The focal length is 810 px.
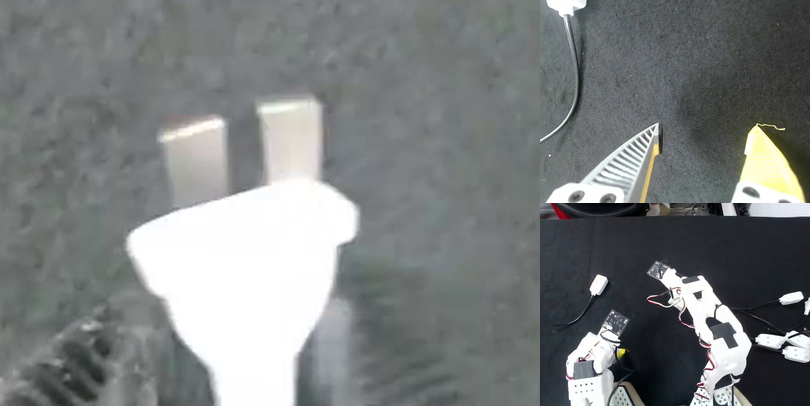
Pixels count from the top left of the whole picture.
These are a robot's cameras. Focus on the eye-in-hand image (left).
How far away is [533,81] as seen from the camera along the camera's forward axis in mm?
109

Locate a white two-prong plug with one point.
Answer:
(242,264)

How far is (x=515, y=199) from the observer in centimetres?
11.4

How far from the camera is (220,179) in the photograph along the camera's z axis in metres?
0.104

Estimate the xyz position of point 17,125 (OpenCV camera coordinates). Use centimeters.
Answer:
(-3.1, -0.9, 9.9)

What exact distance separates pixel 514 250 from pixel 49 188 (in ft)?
0.213

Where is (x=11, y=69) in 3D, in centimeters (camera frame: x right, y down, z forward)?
(-3.1, -1.6, 9.7)

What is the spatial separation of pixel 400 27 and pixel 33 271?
57mm

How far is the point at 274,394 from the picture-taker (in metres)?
0.105

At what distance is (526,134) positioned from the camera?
11.1cm

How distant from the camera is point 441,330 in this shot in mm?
119

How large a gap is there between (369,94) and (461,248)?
0.027 meters

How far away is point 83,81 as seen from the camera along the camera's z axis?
0.099 m

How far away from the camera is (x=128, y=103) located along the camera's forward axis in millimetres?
101

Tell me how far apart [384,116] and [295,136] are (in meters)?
0.012
